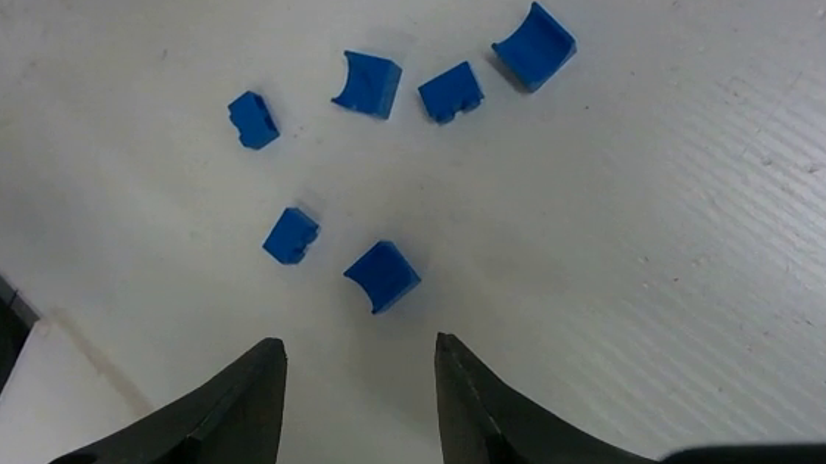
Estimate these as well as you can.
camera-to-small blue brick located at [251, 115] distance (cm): 18.8
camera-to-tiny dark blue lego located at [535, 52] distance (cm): 15.6
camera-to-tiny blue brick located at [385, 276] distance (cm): 17.5
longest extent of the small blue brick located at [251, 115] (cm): 1.8
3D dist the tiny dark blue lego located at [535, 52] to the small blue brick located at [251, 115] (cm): 9.0
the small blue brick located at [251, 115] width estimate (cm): 1.2
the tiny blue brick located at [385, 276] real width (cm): 1.6
